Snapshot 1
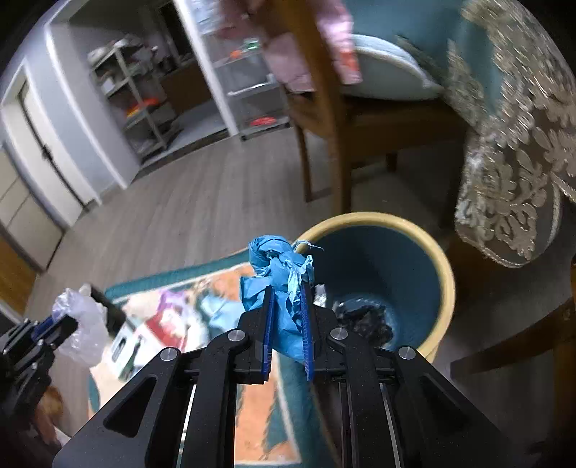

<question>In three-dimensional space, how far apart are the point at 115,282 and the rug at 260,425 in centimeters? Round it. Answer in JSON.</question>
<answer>{"answer_cm": 101}</answer>
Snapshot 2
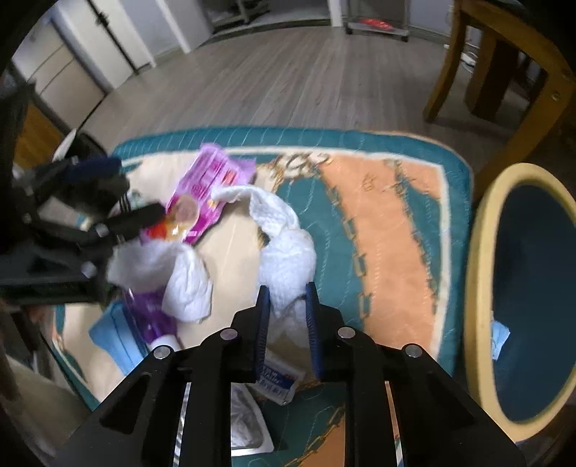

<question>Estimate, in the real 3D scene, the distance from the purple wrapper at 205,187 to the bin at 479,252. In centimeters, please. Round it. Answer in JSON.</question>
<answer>{"answer_cm": 22}</answer>
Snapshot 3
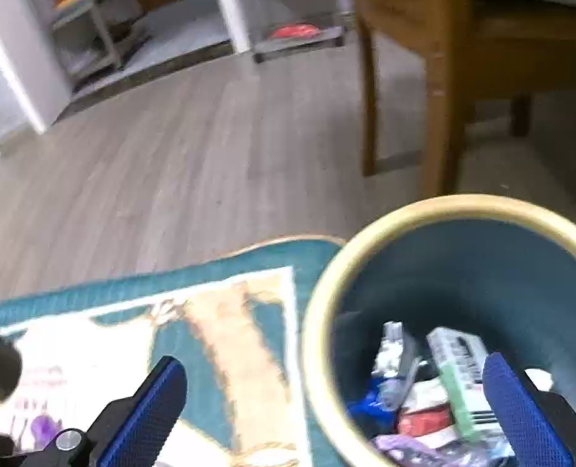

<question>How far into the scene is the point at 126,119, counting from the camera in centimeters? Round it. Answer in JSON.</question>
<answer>{"answer_cm": 134}</answer>
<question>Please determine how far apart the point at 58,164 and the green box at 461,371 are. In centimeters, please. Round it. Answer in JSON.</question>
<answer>{"answer_cm": 149}</answer>
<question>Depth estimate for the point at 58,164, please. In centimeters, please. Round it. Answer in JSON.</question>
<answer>{"answer_cm": 129}</answer>
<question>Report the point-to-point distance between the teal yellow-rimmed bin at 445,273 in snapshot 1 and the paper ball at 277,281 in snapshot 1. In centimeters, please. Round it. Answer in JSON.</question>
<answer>{"answer_cm": 26}</answer>
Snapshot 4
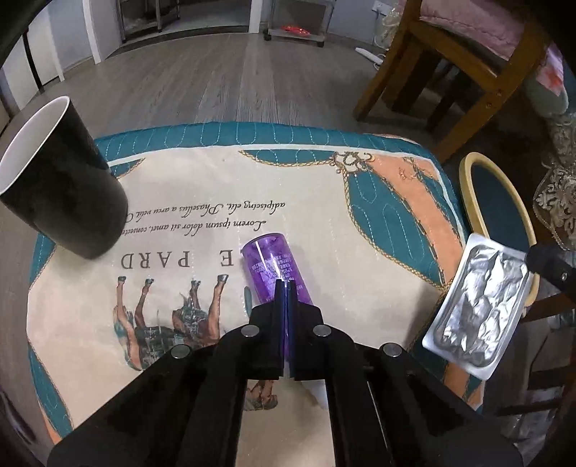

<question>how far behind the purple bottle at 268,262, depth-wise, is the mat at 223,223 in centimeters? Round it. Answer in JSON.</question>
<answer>{"answer_cm": 3}</answer>
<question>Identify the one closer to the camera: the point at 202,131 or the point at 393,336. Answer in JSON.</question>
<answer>{"answer": "point at 393,336"}</answer>
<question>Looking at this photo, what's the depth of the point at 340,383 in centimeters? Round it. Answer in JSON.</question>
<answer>{"answer_cm": 5}</answer>
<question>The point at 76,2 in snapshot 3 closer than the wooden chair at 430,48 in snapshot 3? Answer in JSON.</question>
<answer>{"answer": false}</answer>
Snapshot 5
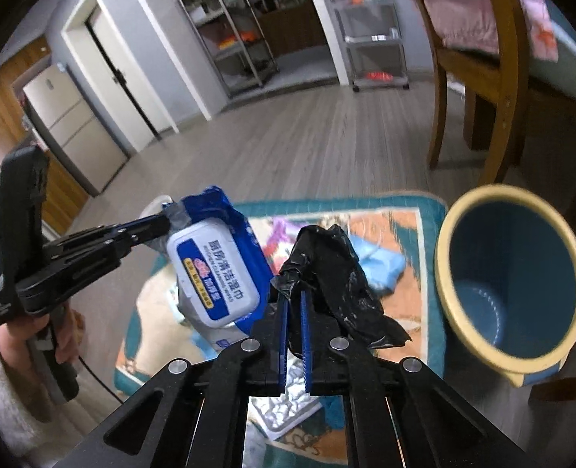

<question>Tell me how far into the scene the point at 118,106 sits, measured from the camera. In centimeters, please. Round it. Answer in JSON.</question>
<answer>{"answer_cm": 184}</answer>
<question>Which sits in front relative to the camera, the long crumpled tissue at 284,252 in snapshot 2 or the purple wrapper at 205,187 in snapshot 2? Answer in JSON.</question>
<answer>{"answer": "long crumpled tissue"}</answer>
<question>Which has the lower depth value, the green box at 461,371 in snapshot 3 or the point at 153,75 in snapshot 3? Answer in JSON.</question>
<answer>{"answer": "green box at 461,371 in snapshot 3"}</answer>
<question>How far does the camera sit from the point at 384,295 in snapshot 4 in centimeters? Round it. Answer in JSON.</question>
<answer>{"answer_cm": 17}</answer>
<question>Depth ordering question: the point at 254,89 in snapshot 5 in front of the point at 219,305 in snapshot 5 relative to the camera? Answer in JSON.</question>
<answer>{"answer": false}</answer>
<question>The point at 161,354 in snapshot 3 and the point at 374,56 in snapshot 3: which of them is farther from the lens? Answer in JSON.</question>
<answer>{"answer": "point at 374,56 in snapshot 3"}</answer>
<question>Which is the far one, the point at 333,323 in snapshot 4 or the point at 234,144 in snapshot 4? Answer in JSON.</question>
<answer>{"answer": "point at 234,144 in snapshot 4"}</answer>
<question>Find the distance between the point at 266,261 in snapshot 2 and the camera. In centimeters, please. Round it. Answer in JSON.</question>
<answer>{"answer_cm": 14}</answer>
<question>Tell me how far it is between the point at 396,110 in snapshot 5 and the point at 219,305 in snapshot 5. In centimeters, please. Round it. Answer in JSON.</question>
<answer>{"answer_cm": 114}</answer>
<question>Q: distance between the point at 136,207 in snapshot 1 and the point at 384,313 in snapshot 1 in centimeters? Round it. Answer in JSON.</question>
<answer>{"answer_cm": 152}</answer>
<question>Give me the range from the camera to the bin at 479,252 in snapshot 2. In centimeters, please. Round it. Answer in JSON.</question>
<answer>{"answer_cm": 10}</answer>
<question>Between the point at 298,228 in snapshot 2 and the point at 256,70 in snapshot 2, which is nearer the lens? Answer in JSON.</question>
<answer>{"answer": "point at 298,228 in snapshot 2"}</answer>
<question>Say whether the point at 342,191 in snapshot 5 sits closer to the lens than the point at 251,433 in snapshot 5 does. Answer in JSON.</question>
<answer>{"answer": false}</answer>
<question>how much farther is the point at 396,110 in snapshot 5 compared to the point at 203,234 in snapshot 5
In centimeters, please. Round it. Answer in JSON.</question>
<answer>{"answer_cm": 72}</answer>
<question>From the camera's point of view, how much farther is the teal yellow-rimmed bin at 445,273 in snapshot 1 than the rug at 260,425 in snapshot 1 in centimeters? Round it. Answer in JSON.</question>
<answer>{"answer_cm": 4}</answer>
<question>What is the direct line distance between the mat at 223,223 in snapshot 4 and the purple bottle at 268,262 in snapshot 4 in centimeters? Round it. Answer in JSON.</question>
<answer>{"answer_cm": 6}</answer>
